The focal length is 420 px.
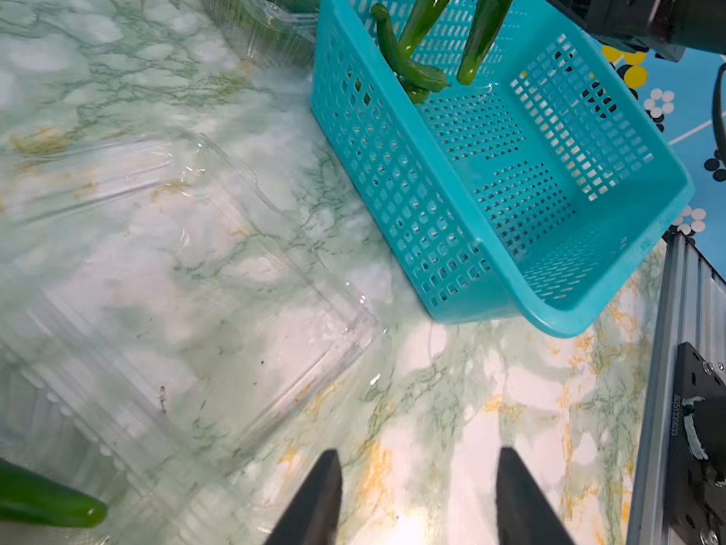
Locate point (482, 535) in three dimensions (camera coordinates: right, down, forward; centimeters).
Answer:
(7.3, 14.4, 25.3)

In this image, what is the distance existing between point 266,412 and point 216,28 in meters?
0.263

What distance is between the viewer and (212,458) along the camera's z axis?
20.9 centimetres

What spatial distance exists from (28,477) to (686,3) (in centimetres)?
29.8

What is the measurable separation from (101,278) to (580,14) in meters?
0.254

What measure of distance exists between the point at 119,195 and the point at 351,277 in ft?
0.451

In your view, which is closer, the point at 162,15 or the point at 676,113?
the point at 162,15

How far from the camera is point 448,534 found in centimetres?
24.5

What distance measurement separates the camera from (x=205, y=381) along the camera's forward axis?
0.220 m

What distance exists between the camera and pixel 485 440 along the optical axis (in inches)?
11.02

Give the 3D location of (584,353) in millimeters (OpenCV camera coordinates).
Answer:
(203, 68, 365)

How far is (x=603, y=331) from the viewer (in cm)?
39.3

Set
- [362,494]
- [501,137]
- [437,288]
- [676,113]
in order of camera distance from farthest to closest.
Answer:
[676,113] > [501,137] > [437,288] > [362,494]

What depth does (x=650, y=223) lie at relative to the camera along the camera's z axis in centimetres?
28.3

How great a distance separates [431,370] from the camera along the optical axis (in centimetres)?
28.2

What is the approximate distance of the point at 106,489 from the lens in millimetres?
190

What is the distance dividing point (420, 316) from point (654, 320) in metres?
0.329

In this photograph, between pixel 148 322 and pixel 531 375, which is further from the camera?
pixel 531 375

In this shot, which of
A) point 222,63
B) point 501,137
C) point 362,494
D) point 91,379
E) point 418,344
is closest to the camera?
point 91,379

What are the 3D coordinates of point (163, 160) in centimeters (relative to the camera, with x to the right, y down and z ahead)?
(-11.4, -6.3, 25.5)

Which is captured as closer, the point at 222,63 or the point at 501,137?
the point at 222,63

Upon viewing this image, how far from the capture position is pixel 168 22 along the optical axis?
0.298 m

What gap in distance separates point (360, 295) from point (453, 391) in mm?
88
